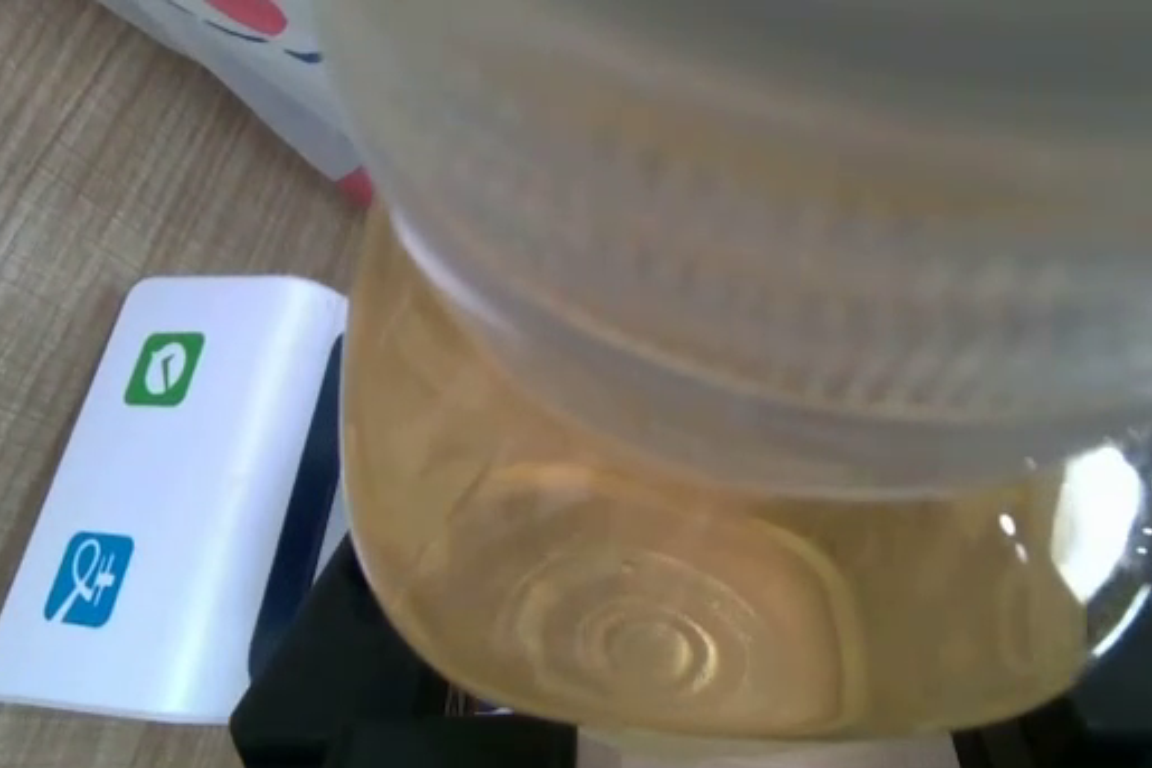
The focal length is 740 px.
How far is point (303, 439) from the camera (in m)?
0.153
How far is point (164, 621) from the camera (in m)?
0.135
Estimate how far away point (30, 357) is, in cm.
15.3
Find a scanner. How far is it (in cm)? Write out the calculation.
Position in the image: (166, 516)
Opposite edges: (116, 715), (285, 276)
Size in pixels = √((285 − 116)² + (715 − 276)²) = 470 px
Real size ≈ 9.1 cm
Depth = focal length × real size / size in pixels = 740 × 9.1 / 470 = 14.3 cm
